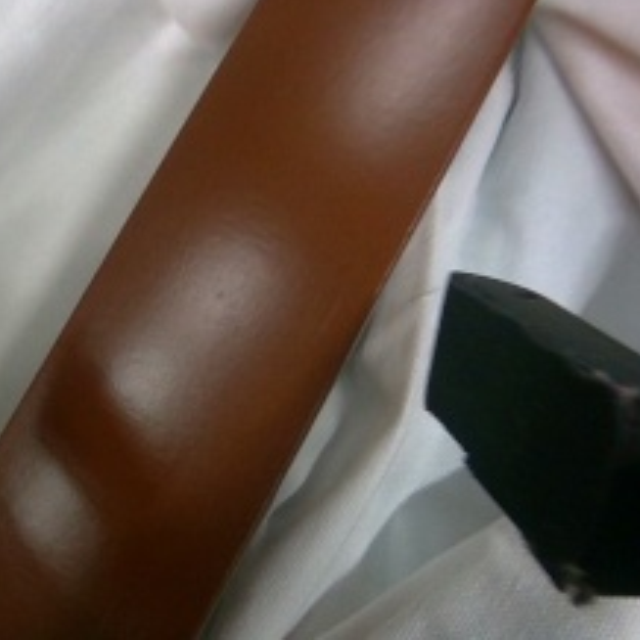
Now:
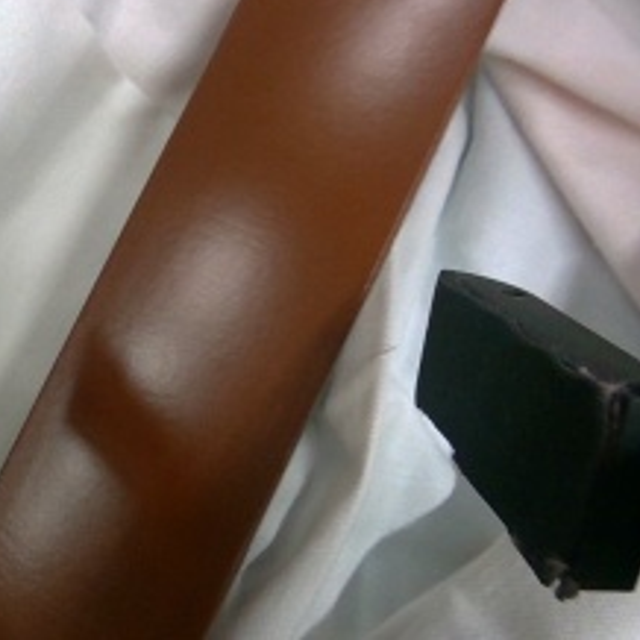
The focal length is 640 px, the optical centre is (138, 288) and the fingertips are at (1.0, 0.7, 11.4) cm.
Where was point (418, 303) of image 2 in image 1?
[458, 256]
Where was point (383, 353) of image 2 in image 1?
[425, 294]
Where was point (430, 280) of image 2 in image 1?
[469, 235]
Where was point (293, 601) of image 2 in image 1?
[319, 551]
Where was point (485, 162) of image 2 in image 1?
[532, 118]
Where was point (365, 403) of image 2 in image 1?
[406, 344]
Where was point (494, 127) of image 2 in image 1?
[542, 84]
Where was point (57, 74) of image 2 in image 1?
[107, 5]
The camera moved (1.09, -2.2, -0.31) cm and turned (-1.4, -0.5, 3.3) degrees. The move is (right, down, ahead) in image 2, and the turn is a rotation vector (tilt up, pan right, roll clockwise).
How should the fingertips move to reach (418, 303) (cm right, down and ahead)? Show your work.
Same point in image 1: (458, 256)
Lens distortion: small
Corrected for the turn = (458, 256) rotated by (1.4, 0.5, -3.3) degrees = (463, 221)
Shift in y = 221 - 303 = -82 px
Pixels from centre = 221 - 288 = -67 px
Depth = (focal length × move down - pixels from centre × move ahead) / shift = (640 × (-2.2) - (-67) × (-0.31)) / (-82) = (-1408 - 20.77) / (-82) = -1428.77 / (-82) = 17.4 cm
Right of the camera = (x - centre x) × depth / focal length = (418 - 138) × 17.4 / 640 = 7.6 cm
Down from the camera = (y - centre y) × depth / focal length = (303 - 288) × 17.4 / 640 = 0.4 cm
Offset = (right, down, depth) - fingertips = (7.6, 0.4, 17.4) - (1.0, 0.7, 11.4) = (6.6, -0.3, 6.0) cm
Between the fingers? no
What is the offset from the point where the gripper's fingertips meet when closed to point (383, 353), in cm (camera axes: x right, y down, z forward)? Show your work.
Same point in image 1: (425, 294)
Lens distortion: small
Corrected for the turn = (425, 294) rotated by (1.4, 0.5, -3.3) degrees = (431, 262)
Shift in y = 262 - 353 = -91 px
Pixels from centre = 262 - 288 = -26 px
Depth = (focal length × move down - pixels from centre × move ahead) / shift = (640 × (-2.2) - (-26) × (-0.31)) / (-91) = (-1408 - 8.06) / (-91) = -1416.06 / (-91) = 15.6 cm
Right of the camera = (x - centre x) × depth / focal length = (383 - 138) × 15.6 / 640 = 6.0 cm
Down from the camera = (y - centre y) × depth / focal length = (353 - 288) × 15.6 / 640 = 1.6 cm
Offset = (right, down, depth) - fingertips = (6.0, 1.6, 15.6) - (1.0, 0.7, 11.4) = (5.0, 0.9, 4.2) cm
Between the fingers? no
